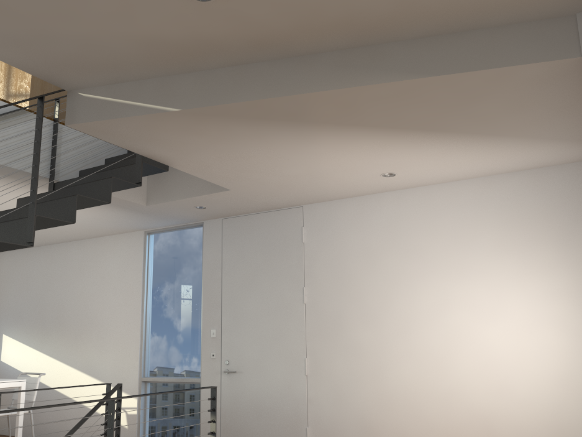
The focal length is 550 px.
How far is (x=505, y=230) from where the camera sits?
4.02 metres

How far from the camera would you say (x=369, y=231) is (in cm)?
454

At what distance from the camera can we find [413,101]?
2845mm

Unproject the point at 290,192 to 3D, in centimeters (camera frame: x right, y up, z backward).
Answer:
(-1, 21, -449)

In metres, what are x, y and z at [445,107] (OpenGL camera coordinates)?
(0.81, 0.58, -2.93)

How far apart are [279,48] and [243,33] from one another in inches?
8.4

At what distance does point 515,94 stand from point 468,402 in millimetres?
2237

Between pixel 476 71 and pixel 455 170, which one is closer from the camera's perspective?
pixel 476 71

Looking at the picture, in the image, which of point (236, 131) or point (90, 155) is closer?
point (236, 131)

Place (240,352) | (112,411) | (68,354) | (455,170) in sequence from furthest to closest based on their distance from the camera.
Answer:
(68,354)
(240,352)
(455,170)
(112,411)

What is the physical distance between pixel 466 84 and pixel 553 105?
0.60m

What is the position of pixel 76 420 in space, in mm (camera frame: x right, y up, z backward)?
(-2290, -2157, -5804)

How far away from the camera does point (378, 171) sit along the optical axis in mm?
3983

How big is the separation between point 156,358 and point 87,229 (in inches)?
60.2

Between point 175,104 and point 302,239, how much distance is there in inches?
86.4

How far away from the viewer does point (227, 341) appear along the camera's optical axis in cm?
503

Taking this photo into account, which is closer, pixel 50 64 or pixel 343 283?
pixel 50 64

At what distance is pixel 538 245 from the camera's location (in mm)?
3889

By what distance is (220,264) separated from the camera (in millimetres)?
5236

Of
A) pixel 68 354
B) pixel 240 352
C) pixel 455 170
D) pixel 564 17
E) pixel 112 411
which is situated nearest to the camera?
pixel 564 17

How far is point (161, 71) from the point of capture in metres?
2.90

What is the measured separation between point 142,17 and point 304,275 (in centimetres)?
282

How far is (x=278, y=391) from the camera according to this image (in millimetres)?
4676
